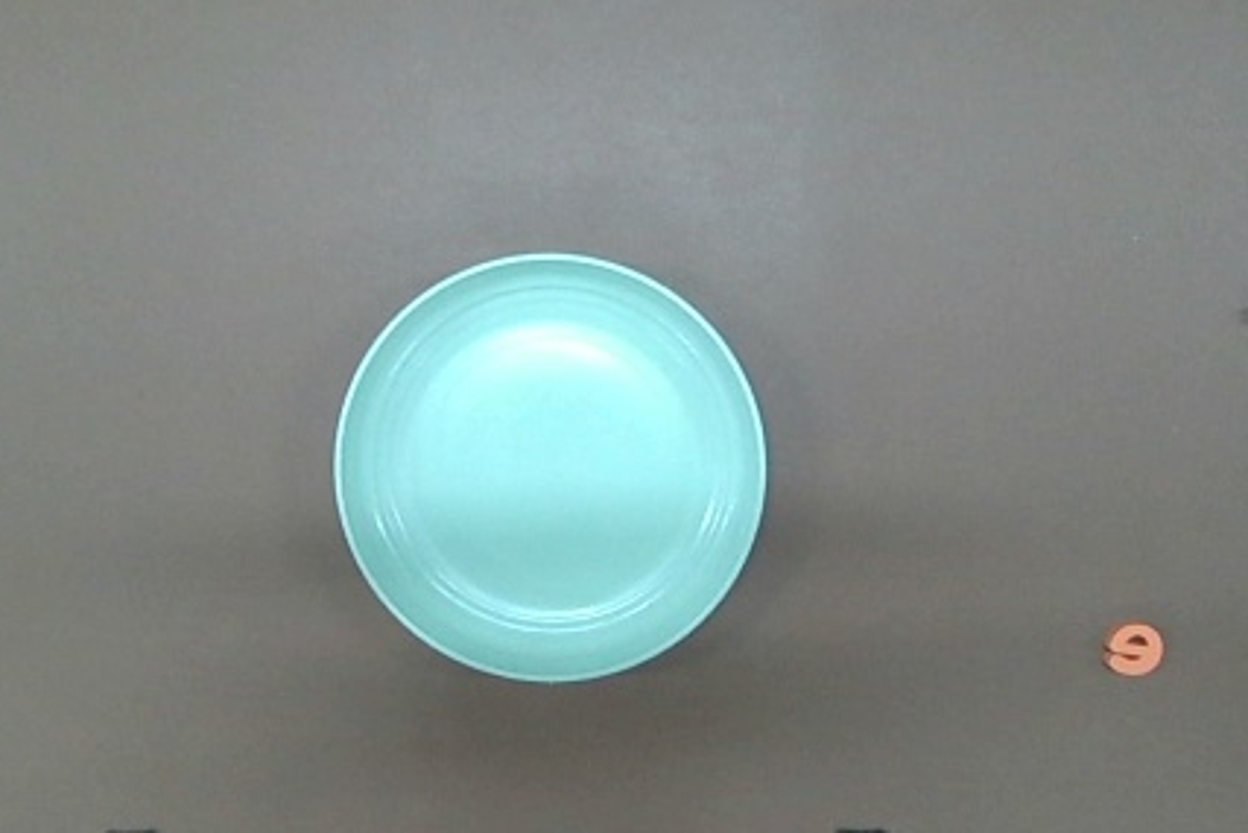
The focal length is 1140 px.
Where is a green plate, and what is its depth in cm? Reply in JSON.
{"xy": [548, 431], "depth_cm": 53.4}
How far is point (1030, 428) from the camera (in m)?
0.534
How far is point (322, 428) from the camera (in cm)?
54.2
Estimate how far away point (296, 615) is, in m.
0.551
